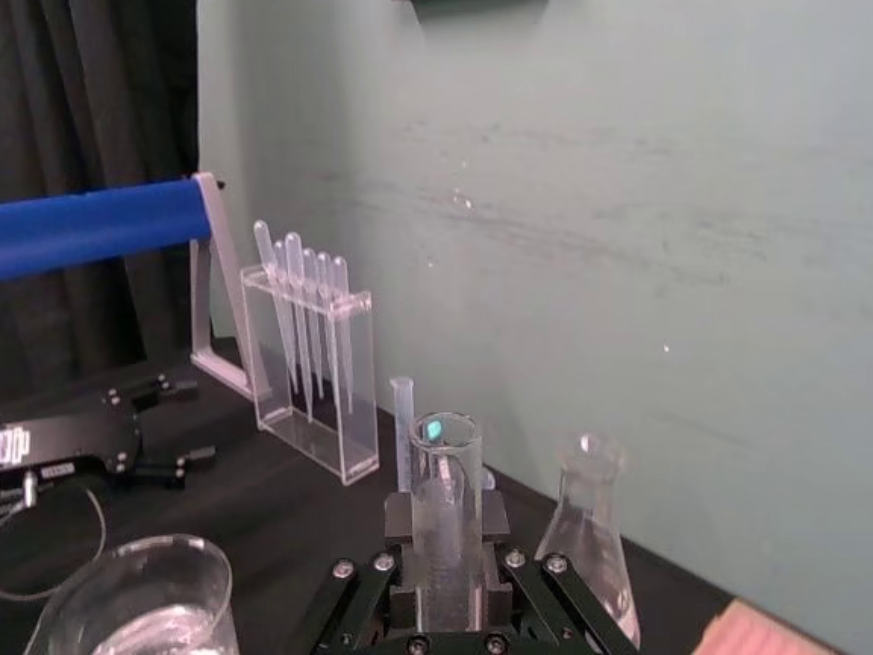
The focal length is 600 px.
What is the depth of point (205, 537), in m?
0.517
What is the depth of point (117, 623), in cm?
34.1
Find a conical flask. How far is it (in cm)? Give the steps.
Position in the image: (582, 532)
Opposite edges: (539, 546), (620, 539)
Apparent size = sqrt((620 - 539)^2 + (546 - 539)^2) = 81 px
Real size ≈ 5.3 cm
Depth = focal length * real size / apparent size = 600 * 5.3 / 81 = 39.3 cm
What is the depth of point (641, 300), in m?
0.711
